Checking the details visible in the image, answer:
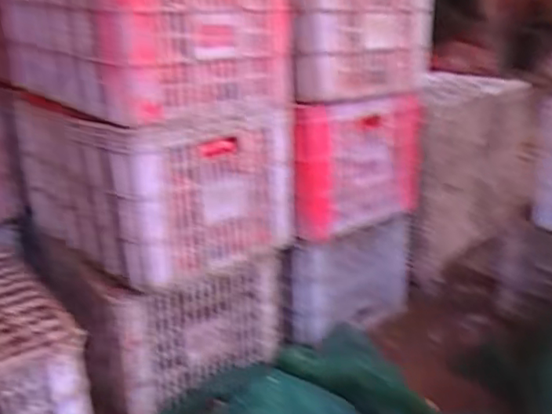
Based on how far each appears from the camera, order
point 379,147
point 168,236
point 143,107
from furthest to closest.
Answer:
point 379,147, point 168,236, point 143,107

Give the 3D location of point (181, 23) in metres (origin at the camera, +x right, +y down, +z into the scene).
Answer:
(-0.130, -0.252, 0.828)

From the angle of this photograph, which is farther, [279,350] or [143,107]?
[279,350]

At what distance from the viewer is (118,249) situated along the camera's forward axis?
3.331 feet

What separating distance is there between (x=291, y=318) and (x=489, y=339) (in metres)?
0.44

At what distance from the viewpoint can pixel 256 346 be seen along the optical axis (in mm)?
1209

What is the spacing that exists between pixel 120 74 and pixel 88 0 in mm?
106

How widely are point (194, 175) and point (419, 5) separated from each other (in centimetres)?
56.9

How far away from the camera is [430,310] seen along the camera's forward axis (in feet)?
5.32

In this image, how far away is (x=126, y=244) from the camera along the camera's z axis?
1.00 meters

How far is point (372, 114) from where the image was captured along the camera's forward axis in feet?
4.06

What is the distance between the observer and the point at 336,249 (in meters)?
1.28

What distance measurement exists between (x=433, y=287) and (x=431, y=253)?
0.321 ft

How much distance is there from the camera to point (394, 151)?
51.67 inches

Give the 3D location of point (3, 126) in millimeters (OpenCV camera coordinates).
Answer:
(-570, -169, 1276)

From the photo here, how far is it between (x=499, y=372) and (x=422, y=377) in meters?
0.16

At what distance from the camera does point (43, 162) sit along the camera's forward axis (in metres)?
1.14

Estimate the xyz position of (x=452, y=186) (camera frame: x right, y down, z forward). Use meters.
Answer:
(0.520, -0.061, 1.746)

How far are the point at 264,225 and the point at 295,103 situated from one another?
234 mm

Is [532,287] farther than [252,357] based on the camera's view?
Yes

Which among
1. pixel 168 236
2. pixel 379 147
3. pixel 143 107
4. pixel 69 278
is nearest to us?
pixel 143 107

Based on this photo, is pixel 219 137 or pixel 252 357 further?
pixel 252 357

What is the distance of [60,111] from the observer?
1.03 metres
